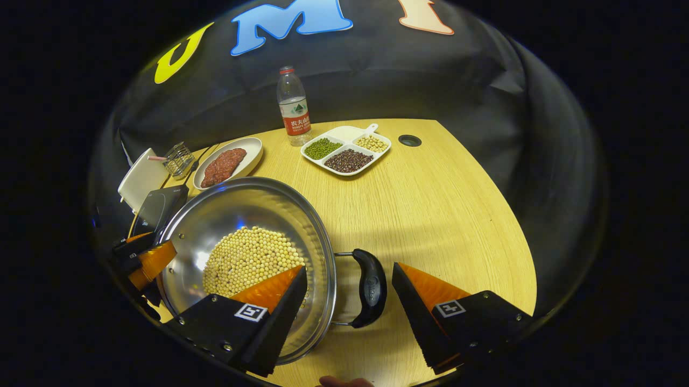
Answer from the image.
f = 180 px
How far do you reckon the desk at x=430, y=203 is from the divided tray at x=344, y=134?
0.260 m.
How far do you reckon the spot at x=364, y=91 is from the spot at x=410, y=149?
0.236 m.
How far do you reckon the spot at x=246, y=243 is from the spot at x=405, y=258?
0.213 m.
How far do you reckon the spot at x=278, y=140 is from the spot at x=260, y=293?
0.443 m.
